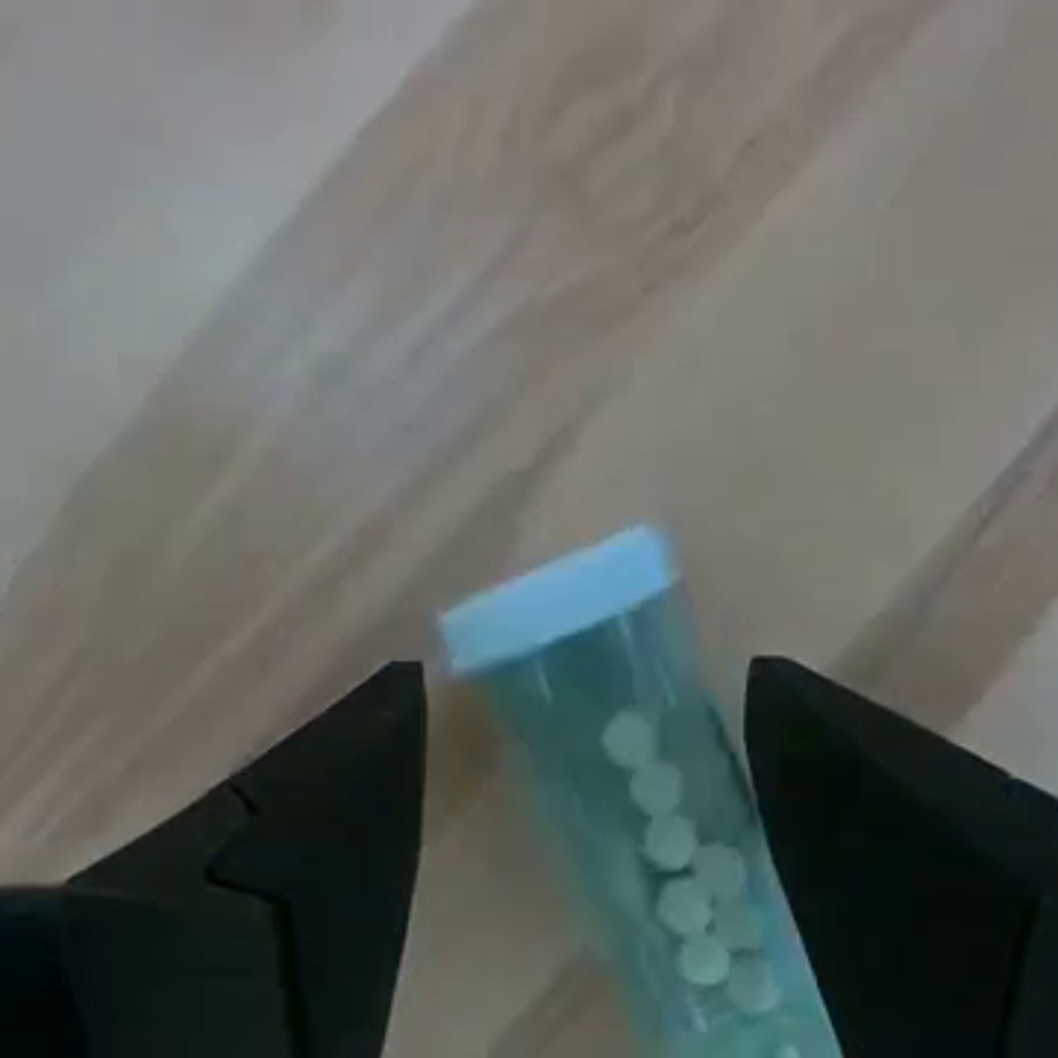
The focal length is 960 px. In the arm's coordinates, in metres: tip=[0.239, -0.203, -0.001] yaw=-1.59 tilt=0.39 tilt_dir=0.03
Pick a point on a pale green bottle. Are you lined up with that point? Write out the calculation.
Pale green bottle: at (650, 794)
Going straight down, the gripper lands at: (581, 694)
Offset right in the picture ~ 0.008 m
Offset up in the picture ~ -0.012 m
Picture right, in the arm's axes = (cos(yaw), sin(yaw)) = (cos(-1.59), sin(-1.59)) = (-0.019, -1.000)
Picture up, in the arm's axes = (-sin(yaw), cos(yaw)) = (1.000, -0.019)
Move = offset right * picture right + offset up * picture up = 0.008 * (-0.019, -1.000) + (-0.012) * (1.000, -0.019) = (-0.012, -0.008) m
Goal = tip + move = (0.239, -0.203) + (-0.012, -0.008) = (0.227, -0.211) m
Length of the move = sqrt((-0.012)**2 + (-0.008)**2) = 0.014 m
Lined up (within 0.02 m)? 0.014 < 0.02, so yes
